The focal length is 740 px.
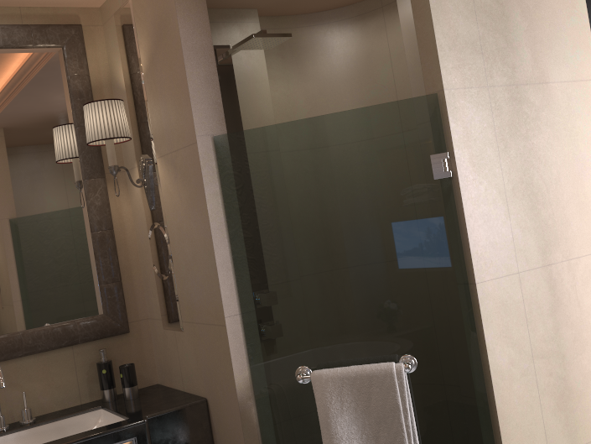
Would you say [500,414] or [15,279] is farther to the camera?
[15,279]

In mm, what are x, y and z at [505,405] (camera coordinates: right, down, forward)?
(677, 593, 2442)

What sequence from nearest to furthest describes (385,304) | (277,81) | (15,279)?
(15,279), (277,81), (385,304)

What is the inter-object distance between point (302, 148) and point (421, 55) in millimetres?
3415

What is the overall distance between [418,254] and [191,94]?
3.52 metres

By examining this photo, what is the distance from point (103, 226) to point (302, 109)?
4.15 ft

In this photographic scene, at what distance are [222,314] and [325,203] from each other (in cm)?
329

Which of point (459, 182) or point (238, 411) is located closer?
point (459, 182)

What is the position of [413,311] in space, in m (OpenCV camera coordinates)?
(0.89, 0.67, 5.65)

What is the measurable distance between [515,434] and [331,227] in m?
3.38

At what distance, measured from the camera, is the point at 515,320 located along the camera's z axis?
250 centimetres

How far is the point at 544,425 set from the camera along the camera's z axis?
253 centimetres

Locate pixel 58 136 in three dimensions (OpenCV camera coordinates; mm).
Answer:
(-976, -352, 3020)

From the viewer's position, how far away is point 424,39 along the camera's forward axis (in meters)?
2.45

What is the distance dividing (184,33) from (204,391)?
1313 mm

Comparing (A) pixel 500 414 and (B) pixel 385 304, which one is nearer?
(A) pixel 500 414

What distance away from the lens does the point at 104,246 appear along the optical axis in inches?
121

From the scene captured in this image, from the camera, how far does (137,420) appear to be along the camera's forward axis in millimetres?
2587

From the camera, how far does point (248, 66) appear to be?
3.55m

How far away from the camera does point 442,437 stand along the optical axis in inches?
213

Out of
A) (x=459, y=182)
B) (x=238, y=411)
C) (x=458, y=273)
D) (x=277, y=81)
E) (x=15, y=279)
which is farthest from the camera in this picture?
(x=458, y=273)

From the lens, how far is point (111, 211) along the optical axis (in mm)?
3136

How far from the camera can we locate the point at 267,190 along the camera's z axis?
5.62 metres
